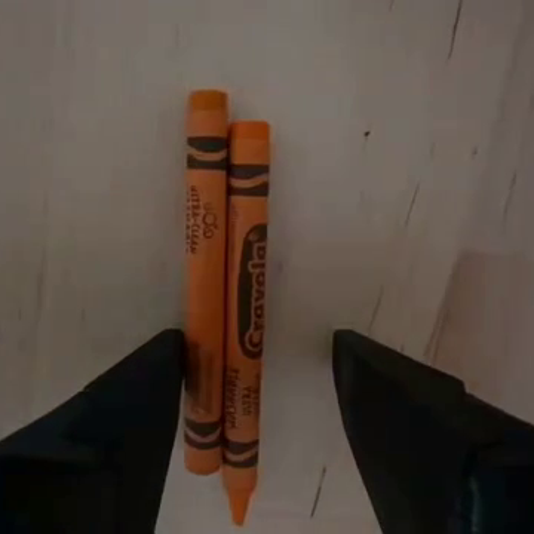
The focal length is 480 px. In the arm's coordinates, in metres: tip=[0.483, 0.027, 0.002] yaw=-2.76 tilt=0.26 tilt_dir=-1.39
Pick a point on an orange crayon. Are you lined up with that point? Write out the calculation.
Orange crayon: pixel (246, 132)
Where the gripper would land: (267, 355)
Offset right in the image: about -0.006 m
Offset up in the image: about 0.048 m
Image right, in the arm's axes = (cos(yaw), sin(yaw)) = (cos(-2.76), sin(-2.76)) = (-0.928, -0.372)
Image up, in the arm's axes = (-sin(yaw), cos(yaw)) = (0.372, -0.928)
Move = offset right * image right + offset up * image up = -0.006 * (-0.928, -0.372) + 0.048 * (0.372, -0.928) = (0.023, -0.042) m
Target = tip + move = (0.483, 0.027) + (0.023, -0.042) = (0.506, -0.015) m
Length of the move = sqrt(0.023^2 + (-0.042)^2) = 0.048 m
Lined up (within 0.02 m)? 0.048 >= 0.02, so no
